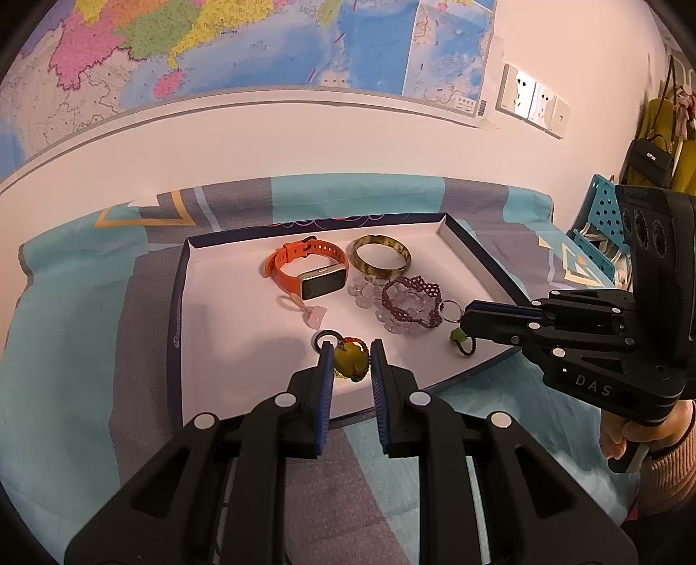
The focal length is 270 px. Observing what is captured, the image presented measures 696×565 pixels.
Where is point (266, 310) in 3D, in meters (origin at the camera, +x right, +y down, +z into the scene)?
(-0.068, 0.024, 0.208)

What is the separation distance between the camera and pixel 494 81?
11.08 inches

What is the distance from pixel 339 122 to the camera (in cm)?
28.2

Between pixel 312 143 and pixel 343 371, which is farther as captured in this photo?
pixel 312 143

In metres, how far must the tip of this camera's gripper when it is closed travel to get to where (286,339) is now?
0.08

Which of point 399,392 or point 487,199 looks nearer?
point 399,392

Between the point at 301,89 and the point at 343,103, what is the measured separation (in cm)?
5.5

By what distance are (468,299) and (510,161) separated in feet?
1.12

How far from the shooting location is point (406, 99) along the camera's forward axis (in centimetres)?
28.2

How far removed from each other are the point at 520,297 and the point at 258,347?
242 mm

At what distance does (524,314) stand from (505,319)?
0.01m

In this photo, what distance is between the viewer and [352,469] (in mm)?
133

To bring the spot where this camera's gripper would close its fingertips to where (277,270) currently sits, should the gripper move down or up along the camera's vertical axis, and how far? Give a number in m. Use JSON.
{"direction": "up", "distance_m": 0.043}

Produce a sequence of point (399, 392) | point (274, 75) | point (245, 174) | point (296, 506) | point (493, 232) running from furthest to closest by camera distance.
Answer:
1. point (493, 232)
2. point (245, 174)
3. point (274, 75)
4. point (296, 506)
5. point (399, 392)

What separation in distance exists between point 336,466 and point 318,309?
12.1cm

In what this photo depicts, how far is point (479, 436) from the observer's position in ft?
0.21

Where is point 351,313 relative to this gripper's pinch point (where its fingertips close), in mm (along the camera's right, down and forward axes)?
(1, -8, 90)

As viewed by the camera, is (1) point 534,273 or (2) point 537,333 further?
(1) point 534,273

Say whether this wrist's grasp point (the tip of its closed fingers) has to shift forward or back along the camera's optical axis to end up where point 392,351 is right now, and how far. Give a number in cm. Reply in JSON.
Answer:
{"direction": "forward", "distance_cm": 6.8}

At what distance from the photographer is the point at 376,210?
356mm

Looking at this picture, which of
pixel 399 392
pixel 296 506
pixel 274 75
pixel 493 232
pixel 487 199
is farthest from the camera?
pixel 487 199

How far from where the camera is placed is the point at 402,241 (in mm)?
302

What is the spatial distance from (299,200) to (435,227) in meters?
0.17

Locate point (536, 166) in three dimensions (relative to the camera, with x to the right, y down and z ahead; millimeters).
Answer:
(399, -245, 432)

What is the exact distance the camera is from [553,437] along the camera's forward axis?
0.479 ft

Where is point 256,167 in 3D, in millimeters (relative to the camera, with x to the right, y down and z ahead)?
(-112, -135, 286)

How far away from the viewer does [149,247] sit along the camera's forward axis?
0.26 meters
